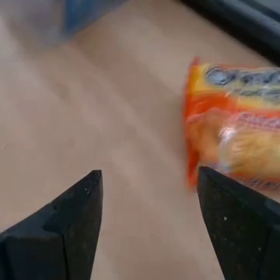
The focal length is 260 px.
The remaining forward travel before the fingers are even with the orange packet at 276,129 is 82mm.
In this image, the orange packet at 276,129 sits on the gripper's right.
